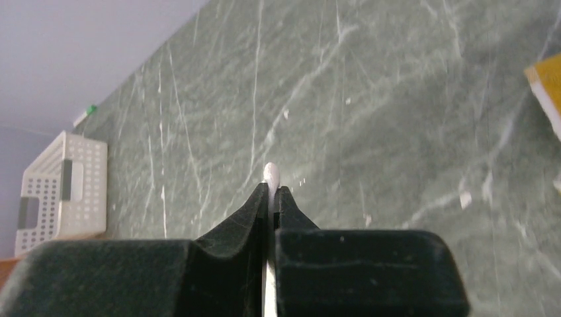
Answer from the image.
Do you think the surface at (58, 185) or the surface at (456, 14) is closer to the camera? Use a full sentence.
Of the surface at (58, 185) and the surface at (456, 14), nearest the camera position is the surface at (456, 14).
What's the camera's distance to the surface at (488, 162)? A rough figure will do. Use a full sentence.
The surface at (488, 162) lies at roughly 21cm from the camera.
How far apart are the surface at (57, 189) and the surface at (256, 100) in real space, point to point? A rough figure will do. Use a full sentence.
Between the surface at (57, 189) and the surface at (256, 100), the distance is 69cm.
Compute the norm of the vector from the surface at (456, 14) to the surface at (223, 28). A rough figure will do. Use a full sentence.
The actual distance between the surface at (456, 14) and the surface at (223, 28) is close to 31cm.
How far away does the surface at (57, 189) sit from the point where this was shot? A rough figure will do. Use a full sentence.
In camera coordinates, the surface at (57, 189) has a depth of 74cm.
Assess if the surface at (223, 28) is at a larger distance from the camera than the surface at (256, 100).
yes
